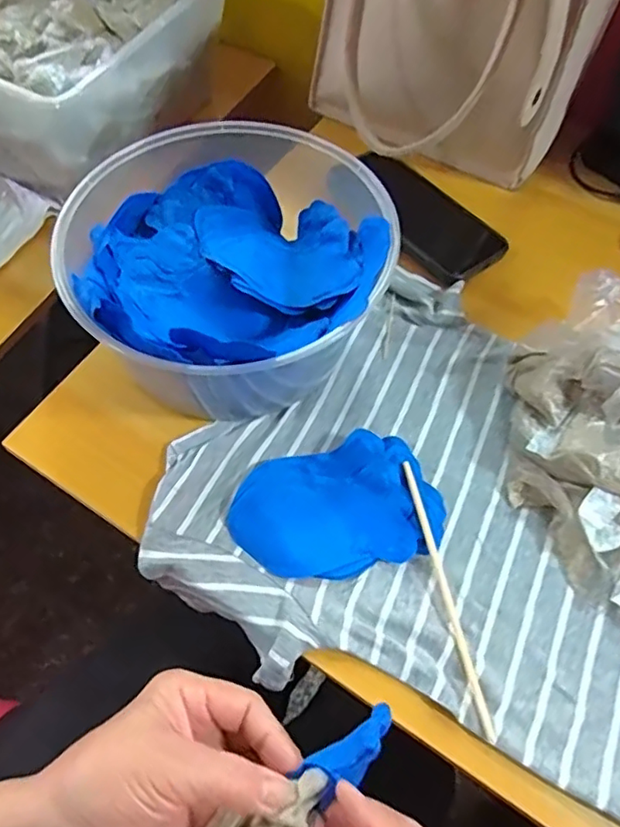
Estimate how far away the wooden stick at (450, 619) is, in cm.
36.8
